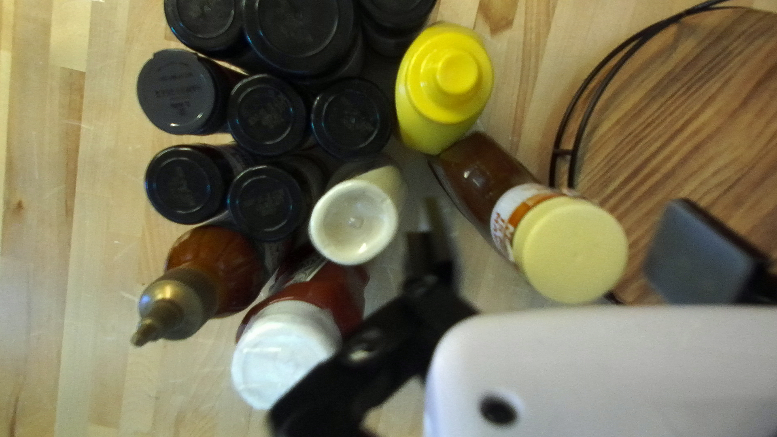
(1) Measure the width of the brown condiment bottle near (206, 289) from the image.
Solution: Just about 69 millimeters.
(2) Which object, the brown condiment bottle near (206, 289) or the yellow squeeze bottle near (446, 72), has more distance to the camera?
Solution: the brown condiment bottle
